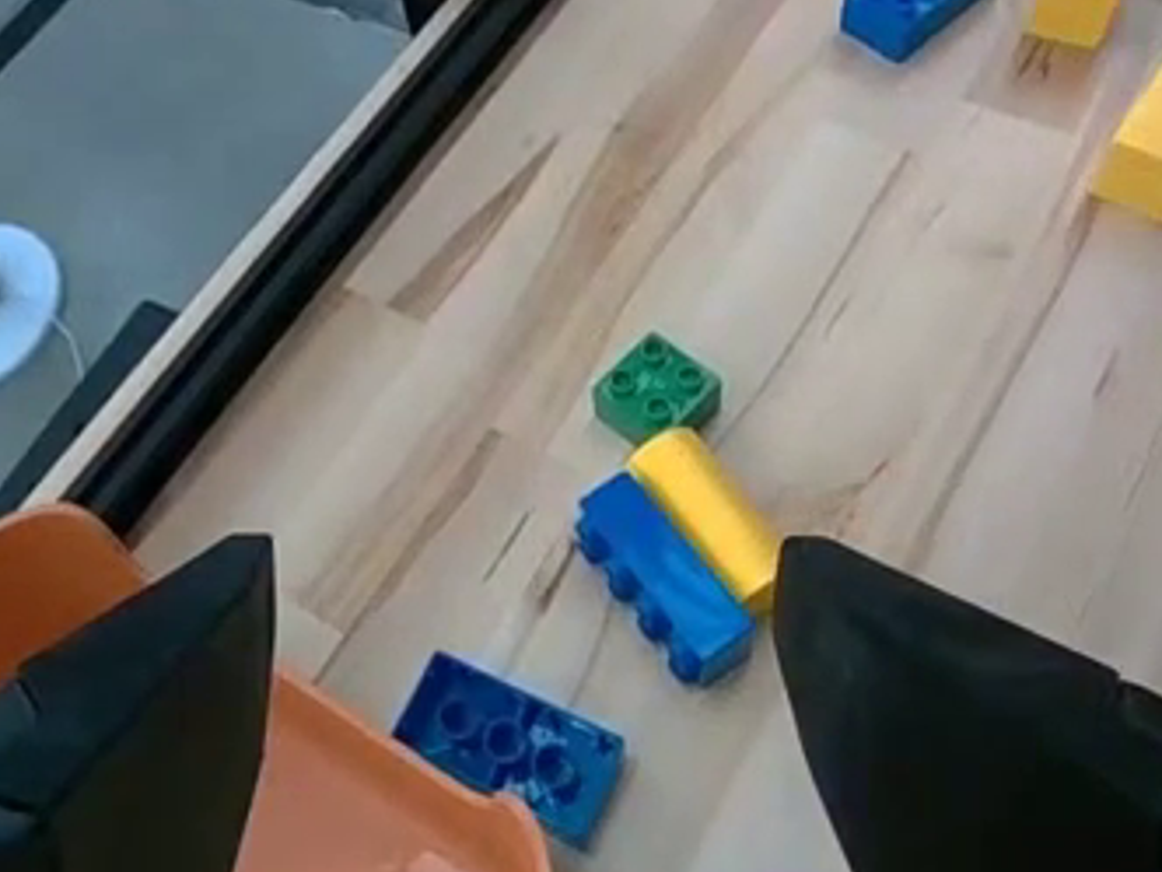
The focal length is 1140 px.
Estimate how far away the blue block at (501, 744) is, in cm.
34.1
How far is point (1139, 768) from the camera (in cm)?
6.4
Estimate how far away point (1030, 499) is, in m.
0.37
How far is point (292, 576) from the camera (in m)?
0.40
